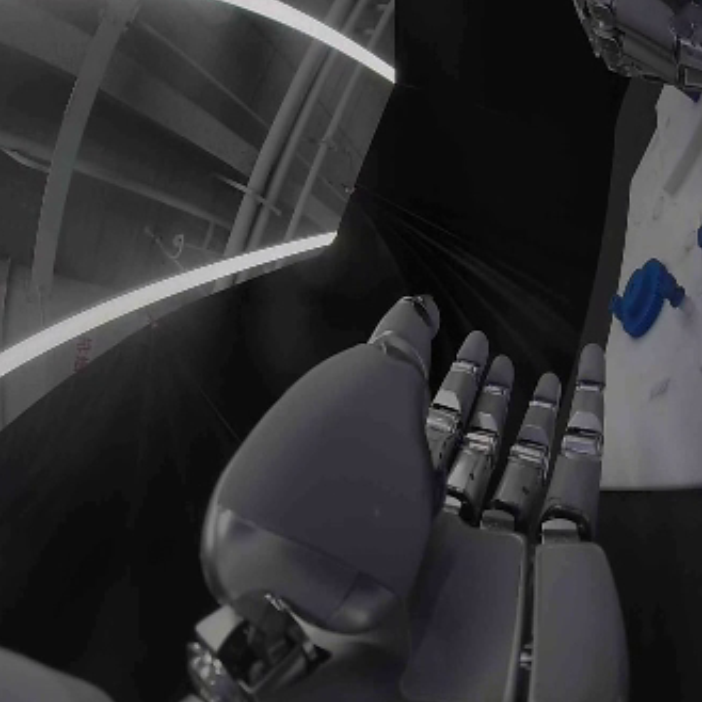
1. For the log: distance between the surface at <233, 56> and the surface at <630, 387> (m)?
2.706 m
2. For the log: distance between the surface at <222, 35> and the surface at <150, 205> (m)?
1.207 m
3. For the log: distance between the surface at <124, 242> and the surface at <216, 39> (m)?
1.446 m
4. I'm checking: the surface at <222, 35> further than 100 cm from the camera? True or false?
True
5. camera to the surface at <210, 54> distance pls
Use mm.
1616 mm
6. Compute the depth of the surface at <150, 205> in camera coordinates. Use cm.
192.7 cm
